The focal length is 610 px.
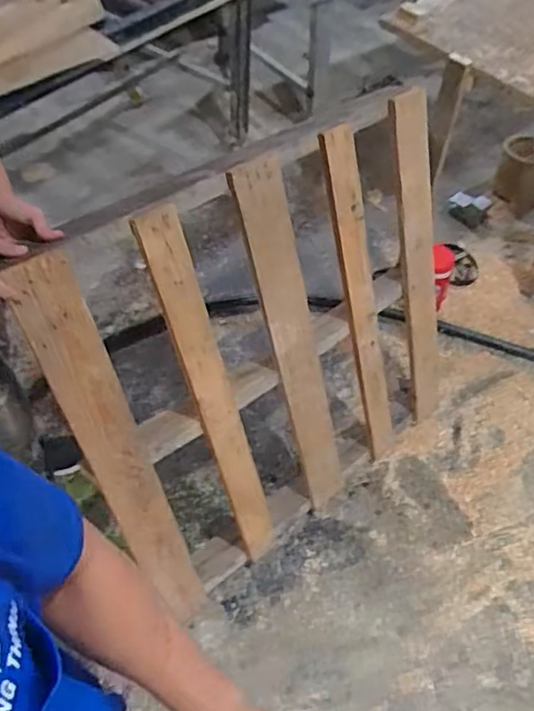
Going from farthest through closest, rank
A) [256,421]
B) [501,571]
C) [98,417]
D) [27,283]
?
[256,421], [501,571], [98,417], [27,283]

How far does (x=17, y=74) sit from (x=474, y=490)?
1658 mm

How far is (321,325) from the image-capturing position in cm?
144.2

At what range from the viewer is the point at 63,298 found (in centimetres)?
96.0

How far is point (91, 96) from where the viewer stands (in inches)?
89.82

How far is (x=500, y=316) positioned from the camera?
2112 mm

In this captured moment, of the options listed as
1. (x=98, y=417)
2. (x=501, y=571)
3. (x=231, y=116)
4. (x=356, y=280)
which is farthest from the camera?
(x=231, y=116)

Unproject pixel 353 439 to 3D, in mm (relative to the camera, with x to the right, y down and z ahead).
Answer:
(254, 249, 1782)

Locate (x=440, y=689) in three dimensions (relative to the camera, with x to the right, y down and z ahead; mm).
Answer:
(401, 774, 1362)

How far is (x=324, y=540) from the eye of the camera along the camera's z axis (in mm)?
1579

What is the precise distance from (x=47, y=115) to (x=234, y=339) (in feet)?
3.696

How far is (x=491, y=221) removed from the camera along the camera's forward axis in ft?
7.889

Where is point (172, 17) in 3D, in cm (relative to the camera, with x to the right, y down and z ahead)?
(-27.8, -100.5, 190.5)

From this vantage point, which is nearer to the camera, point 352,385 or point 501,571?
point 501,571

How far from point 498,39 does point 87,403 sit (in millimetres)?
1456

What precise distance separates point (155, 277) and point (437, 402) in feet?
3.582

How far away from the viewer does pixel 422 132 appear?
1381 mm

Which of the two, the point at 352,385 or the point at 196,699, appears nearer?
the point at 196,699

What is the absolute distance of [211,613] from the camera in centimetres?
141.8

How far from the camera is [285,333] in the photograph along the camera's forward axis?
129.1 cm

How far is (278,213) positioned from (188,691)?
0.848m

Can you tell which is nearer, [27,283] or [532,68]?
[27,283]

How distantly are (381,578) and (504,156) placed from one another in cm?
180.4
